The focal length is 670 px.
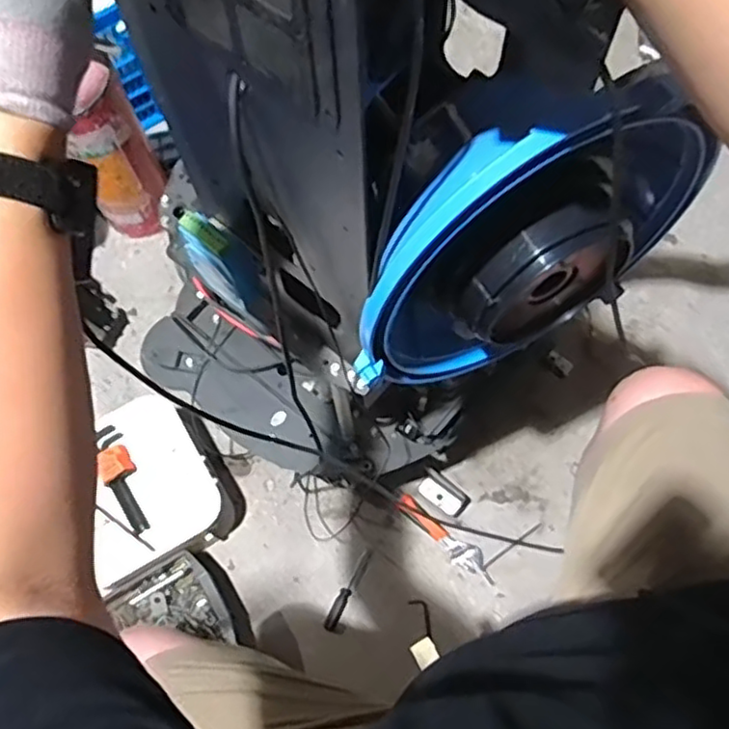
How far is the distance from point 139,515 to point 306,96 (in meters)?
0.78

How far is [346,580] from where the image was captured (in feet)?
3.43

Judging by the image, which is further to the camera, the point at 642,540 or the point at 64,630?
the point at 642,540

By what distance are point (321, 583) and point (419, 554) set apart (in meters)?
0.16

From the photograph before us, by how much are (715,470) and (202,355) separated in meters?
0.70

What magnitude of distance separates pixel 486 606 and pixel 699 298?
667mm

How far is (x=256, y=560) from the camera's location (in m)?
1.07

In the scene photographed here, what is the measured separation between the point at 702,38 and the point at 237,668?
565mm

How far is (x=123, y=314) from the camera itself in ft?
4.02

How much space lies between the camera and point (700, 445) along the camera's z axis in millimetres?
610

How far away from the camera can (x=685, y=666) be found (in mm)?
287

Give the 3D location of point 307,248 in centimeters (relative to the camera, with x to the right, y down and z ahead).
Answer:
(-4.8, -9.7, 57.1)

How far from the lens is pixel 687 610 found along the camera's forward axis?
1.140ft

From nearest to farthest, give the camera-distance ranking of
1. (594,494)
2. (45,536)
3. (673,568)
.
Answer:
(45,536) < (673,568) < (594,494)

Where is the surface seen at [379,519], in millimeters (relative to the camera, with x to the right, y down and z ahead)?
(24, 253, 1085)

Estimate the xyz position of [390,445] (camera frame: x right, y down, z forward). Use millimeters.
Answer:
(36, 116, 958)

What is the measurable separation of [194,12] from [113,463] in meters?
0.74

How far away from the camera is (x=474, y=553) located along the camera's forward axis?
1060 millimetres

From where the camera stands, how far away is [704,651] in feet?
0.96

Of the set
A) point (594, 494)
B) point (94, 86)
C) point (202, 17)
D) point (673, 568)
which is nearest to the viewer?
point (202, 17)

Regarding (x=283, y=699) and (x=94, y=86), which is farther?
(x=94, y=86)

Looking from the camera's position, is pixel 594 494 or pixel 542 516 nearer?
pixel 594 494

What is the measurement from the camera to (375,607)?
1.03 m
